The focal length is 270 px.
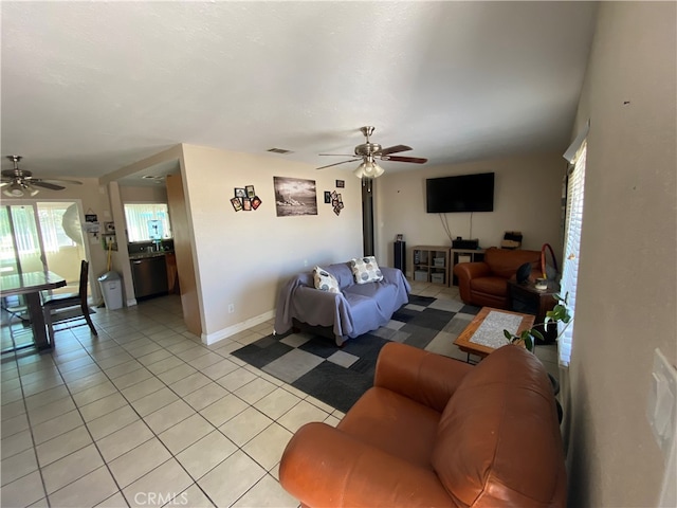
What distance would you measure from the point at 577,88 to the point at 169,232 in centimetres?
684

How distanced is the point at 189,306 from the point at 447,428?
3.54 metres

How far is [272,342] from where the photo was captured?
3.34 meters

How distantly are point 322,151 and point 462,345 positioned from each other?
281 centimetres

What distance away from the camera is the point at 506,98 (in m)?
2.19

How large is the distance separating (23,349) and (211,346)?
2329 mm

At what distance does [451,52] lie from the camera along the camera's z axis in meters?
1.49

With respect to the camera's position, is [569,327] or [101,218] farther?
[101,218]

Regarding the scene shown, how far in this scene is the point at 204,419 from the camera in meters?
2.13

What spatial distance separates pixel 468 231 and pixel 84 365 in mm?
5980

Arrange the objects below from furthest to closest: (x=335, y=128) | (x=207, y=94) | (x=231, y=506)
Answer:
1. (x=335, y=128)
2. (x=207, y=94)
3. (x=231, y=506)

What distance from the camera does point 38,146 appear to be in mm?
2742

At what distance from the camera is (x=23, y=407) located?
92.4 inches

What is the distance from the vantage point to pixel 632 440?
563 millimetres

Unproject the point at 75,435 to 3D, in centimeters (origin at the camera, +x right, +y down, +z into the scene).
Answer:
(-194, 134, 203)

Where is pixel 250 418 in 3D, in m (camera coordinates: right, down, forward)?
(-0.68, 1.27, 2.12)

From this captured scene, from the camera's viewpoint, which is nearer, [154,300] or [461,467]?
[461,467]

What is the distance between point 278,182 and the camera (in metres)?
4.03

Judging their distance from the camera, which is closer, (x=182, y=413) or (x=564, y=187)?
(x=182, y=413)

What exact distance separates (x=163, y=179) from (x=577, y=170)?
5.47 m

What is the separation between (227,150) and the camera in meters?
3.40

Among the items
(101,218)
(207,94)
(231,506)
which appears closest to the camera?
(231,506)

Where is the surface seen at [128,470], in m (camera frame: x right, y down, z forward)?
(-1.32, 1.36, 1.72)
